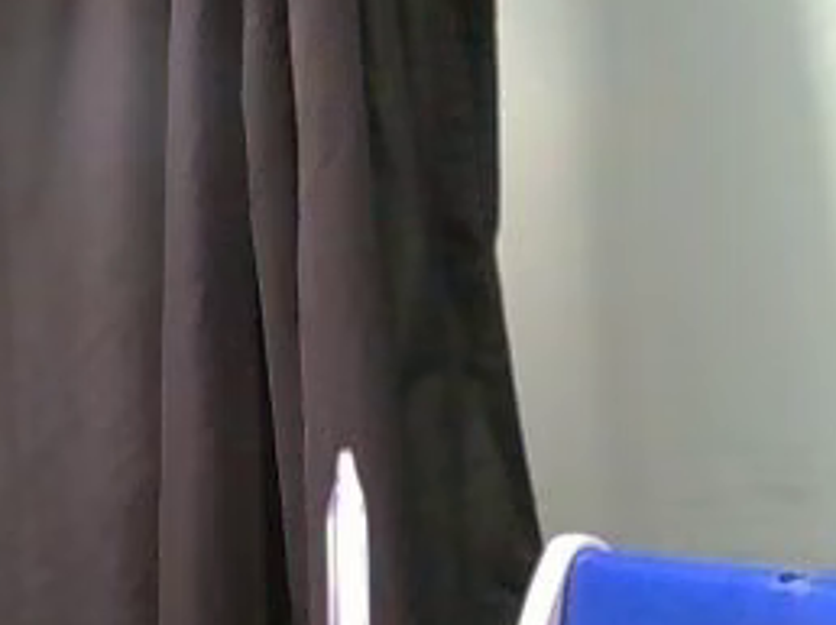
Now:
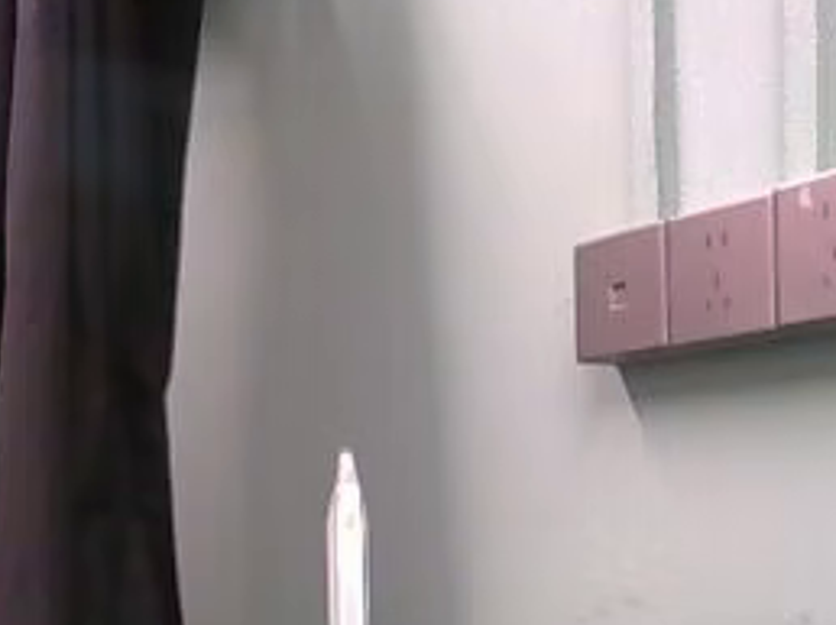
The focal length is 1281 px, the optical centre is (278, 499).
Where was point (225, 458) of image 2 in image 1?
[569, 315]
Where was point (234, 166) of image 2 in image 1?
out of view
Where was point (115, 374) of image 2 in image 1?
[433, 219]
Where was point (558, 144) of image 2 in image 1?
out of view
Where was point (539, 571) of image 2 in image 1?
out of view
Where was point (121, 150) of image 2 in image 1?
out of view
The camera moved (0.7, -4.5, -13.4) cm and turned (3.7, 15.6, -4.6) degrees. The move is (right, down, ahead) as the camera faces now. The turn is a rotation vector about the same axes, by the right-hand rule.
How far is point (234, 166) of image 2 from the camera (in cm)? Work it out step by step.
Match in image 1: out of view, so can't triangulate
Estimated depth: about 146.3 cm
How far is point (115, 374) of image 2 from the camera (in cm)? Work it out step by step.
Match in image 1: (433, 219)
Lens distortion: small
Corrected for the turn = (433, 219) rotated by (-3.7, -15.6, 4.6) degrees = (101, 304)
Shift in y = 304 - 374 = -70 px
Pixels from centre = 304 - 499 = -195 px
Depth = (focal length * move down - pixels from centre * move ahead) / shift = (1281 * (-4.5) - (-195) * (-13.4)) / (-70) = (-5764.5 - 2613) / (-70) = -8377.5 / (-70) = 119.7 cm
